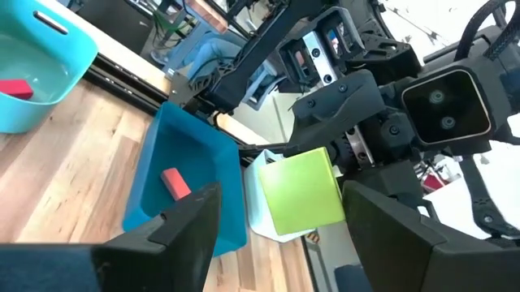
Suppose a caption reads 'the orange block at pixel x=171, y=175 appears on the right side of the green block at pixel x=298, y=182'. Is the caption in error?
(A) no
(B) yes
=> (B) yes
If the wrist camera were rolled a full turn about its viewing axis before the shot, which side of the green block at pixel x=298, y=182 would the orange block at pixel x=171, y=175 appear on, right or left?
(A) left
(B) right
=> (A) left
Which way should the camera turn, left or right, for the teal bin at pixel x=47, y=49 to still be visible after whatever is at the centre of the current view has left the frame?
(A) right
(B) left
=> (B) left
